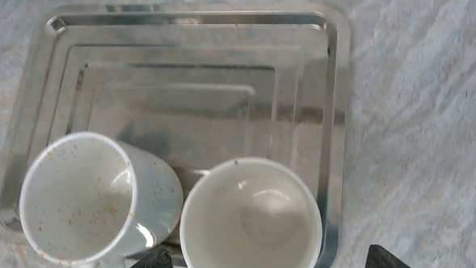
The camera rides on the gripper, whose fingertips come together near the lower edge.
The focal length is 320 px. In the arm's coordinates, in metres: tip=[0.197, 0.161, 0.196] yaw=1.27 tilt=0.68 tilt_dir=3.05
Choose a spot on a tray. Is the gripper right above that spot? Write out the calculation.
Tray: pixel (202, 86)
Where the gripper would land: (302, 233)
Gap right in the picture ≈ -0.096 m
Gap up in the picture ≈ 0.142 m
Picture right, in the arm's axes = (cos(yaw), sin(yaw)) = (cos(1.27), sin(1.27)) = (0.296, 0.955)
Picture up, in the arm's axes = (-sin(yaw), cos(yaw)) = (-0.955, 0.296)
Move = gap right × picture right + gap up × picture up = -0.096 × (0.296, 0.955) + 0.142 × (-0.955, 0.296) = (-0.164, -0.050) m
Goal = tip + move = (0.197, 0.161) + (-0.164, -0.050) = (0.033, 0.111) m
Length of the move = √((-0.164)² + (-0.050)²) = 0.171 m
Lined up (within 0.02 m)? 0.171 ≥ 0.02, so no
